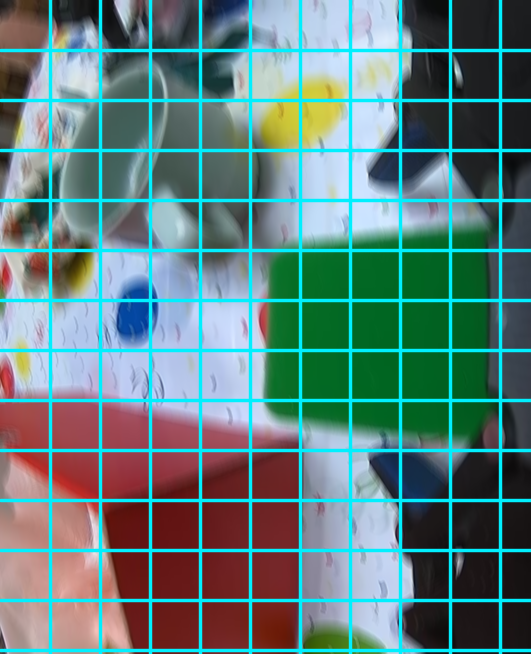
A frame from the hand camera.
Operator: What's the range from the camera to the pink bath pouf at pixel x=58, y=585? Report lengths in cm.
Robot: 14.2 centimetres
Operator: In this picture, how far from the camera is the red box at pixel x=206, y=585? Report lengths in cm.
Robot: 12.6 centimetres
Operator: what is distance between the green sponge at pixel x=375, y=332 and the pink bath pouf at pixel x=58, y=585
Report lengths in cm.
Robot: 17.5 centimetres
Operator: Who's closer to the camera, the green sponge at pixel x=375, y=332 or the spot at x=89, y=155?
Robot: the green sponge at pixel x=375, y=332
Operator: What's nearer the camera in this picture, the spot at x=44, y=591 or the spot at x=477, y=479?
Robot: the spot at x=477, y=479
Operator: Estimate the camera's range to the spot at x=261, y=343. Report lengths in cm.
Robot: 20.2 centimetres
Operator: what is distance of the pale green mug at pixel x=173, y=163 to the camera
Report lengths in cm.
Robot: 14.8 centimetres
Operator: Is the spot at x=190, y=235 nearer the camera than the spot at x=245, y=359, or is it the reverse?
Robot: the spot at x=190, y=235
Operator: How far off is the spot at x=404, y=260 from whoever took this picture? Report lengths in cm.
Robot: 12.6 centimetres
